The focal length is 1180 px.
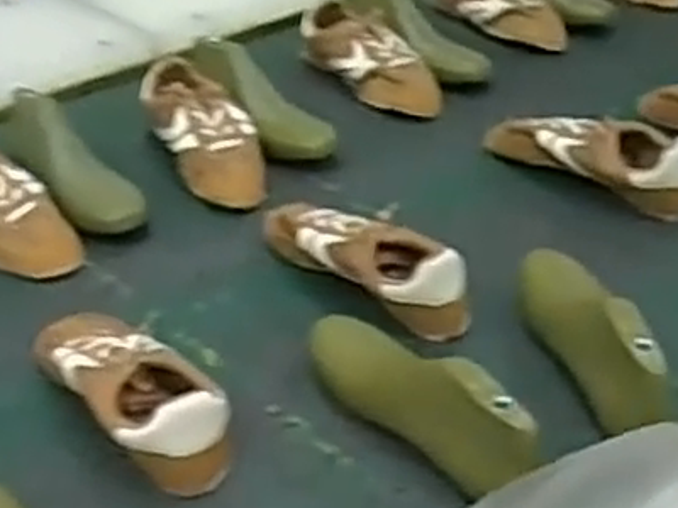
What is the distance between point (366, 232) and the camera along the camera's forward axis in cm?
106.1

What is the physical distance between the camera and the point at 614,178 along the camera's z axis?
121.2cm

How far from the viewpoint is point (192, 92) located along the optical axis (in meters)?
1.262

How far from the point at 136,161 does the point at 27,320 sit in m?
0.308

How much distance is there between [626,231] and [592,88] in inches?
13.49

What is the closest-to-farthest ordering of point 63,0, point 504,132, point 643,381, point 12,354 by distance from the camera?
point 643,381, point 12,354, point 504,132, point 63,0

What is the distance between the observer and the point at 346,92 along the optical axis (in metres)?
1.469

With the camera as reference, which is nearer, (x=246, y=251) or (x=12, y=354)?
(x=12, y=354)

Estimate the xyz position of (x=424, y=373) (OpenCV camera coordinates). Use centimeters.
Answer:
(6.4, 9.0, 89.2)

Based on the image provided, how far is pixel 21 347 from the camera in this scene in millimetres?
1010

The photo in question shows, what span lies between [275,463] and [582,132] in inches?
21.42

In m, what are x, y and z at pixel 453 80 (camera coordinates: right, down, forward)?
(0.135, -0.206, 1.419)

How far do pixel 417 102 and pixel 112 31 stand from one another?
40.1 cm

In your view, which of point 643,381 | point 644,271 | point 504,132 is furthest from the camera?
point 504,132

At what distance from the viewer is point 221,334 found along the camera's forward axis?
1.027 m

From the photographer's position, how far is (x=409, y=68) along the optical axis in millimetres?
1396

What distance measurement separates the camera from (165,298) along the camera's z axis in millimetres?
1072

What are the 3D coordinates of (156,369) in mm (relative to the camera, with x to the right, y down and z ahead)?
(-139, 89, 898)

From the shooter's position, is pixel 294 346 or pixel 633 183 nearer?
pixel 294 346

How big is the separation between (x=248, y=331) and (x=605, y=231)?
14.94 inches

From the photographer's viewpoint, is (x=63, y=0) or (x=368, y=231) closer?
(x=368, y=231)

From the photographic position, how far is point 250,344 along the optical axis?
101.4 cm

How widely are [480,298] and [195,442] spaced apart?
0.326 meters
